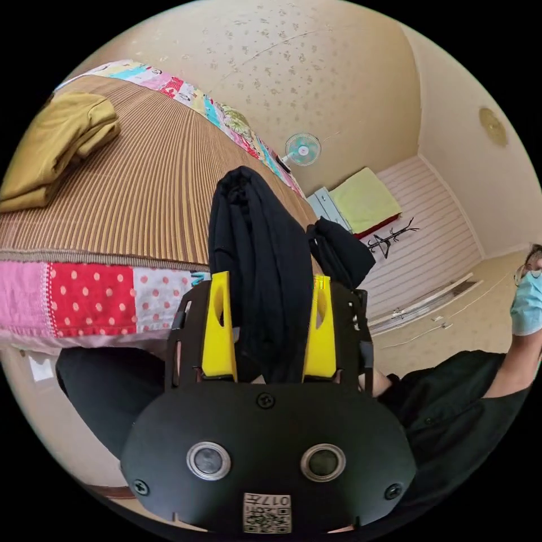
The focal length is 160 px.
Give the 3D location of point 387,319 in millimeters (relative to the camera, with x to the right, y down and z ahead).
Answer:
(1424, 526, 1691)

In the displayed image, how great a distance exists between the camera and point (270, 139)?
4.482 ft

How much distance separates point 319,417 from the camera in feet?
0.134

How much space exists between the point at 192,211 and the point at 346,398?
36.2 centimetres

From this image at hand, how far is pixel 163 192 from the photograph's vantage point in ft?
0.801

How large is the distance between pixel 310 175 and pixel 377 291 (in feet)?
6.732

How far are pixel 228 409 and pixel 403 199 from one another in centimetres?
326.2

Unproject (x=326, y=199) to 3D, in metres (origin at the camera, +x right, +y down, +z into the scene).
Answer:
(0.825, -1.222, 2.265)

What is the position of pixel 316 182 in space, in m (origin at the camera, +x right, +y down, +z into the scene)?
(0.657, -1.455, 2.179)

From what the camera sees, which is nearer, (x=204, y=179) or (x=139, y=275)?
(x=139, y=275)

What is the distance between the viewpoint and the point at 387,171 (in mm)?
2103

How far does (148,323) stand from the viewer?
180 mm

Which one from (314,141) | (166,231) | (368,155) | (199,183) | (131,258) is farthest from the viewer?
(368,155)

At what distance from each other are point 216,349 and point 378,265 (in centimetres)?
276.7

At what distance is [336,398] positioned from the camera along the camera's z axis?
46 millimetres

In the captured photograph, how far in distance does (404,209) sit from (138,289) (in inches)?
126.13

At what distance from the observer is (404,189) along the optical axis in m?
1.980

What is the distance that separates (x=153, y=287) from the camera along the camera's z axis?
18.4cm

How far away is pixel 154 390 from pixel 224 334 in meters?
0.250

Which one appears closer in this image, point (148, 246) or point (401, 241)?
point (148, 246)

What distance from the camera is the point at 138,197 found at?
194 millimetres

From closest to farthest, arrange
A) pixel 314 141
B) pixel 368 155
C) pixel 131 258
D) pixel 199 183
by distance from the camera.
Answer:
1. pixel 131 258
2. pixel 199 183
3. pixel 314 141
4. pixel 368 155
